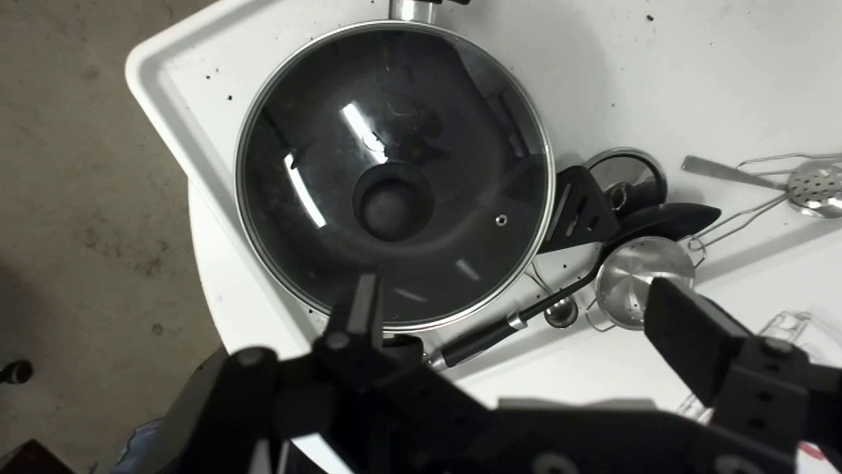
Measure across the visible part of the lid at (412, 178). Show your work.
True size ~ 26.3 cm
Edges: (243, 130), (548, 217)
Size in pixels = sqrt((548 - 243)**2 + (217 - 130)**2) = 317 px
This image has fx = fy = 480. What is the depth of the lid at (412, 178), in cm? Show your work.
Distance = focal length * true size / size in pixels = 480 * 26.3 / 317 = 39.8 cm
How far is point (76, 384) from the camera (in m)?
1.519
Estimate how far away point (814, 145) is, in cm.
44.9
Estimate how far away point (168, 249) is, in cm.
136.9
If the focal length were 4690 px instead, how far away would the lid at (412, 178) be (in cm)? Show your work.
Distance = focal length * true size / size in pixels = 4690 * 26.3 / 317 = 389.1 cm
